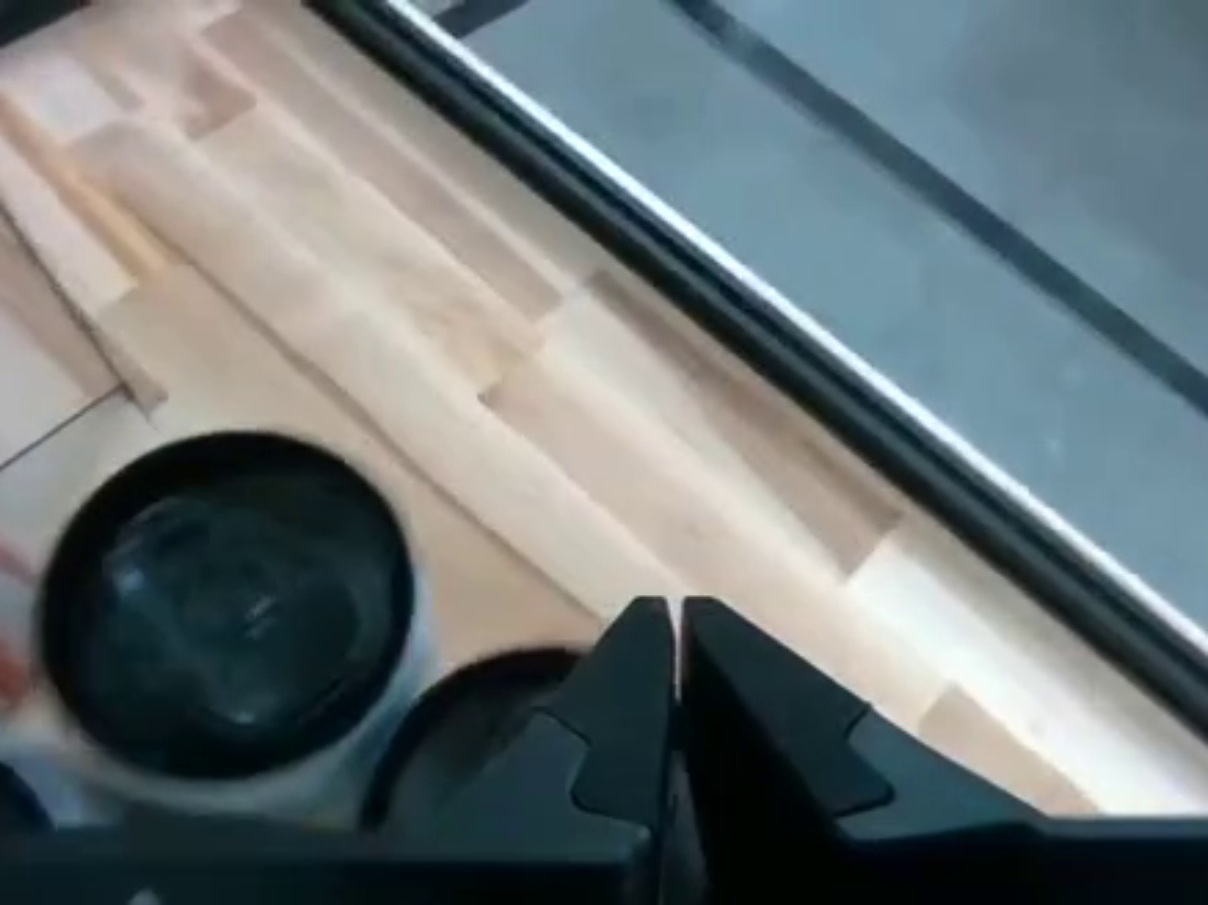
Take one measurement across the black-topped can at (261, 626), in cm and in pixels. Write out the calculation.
Physical span ≈ 5.5 cm
Endpoints: (39, 626), (428, 626)
Span in pixels = 428 − 39 = 389 px
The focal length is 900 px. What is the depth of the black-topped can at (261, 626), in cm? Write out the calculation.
Depth = focal length × physical span / span in pixels = 900 × 5.5 / 389 = 12.7 cm
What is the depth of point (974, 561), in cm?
37.1
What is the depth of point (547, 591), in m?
0.344
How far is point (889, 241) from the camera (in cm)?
159.4
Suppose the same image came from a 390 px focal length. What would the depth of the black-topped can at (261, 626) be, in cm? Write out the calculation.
Depth = focal length × physical span / span in pixels = 390 × 5.5 / 389 = 5.5 cm
